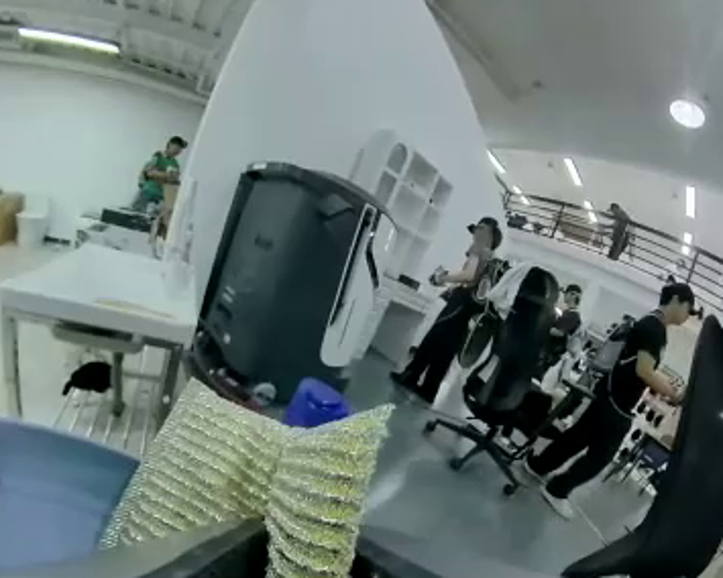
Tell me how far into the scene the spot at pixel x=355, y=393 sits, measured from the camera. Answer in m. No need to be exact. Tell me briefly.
Close to 1.9 m.
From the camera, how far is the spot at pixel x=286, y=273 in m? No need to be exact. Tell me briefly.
1.2 m from the camera.
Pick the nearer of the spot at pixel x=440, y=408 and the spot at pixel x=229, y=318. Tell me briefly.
The spot at pixel x=229, y=318, I think.
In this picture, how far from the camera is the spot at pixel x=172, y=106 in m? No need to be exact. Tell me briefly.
About 3.8 m.
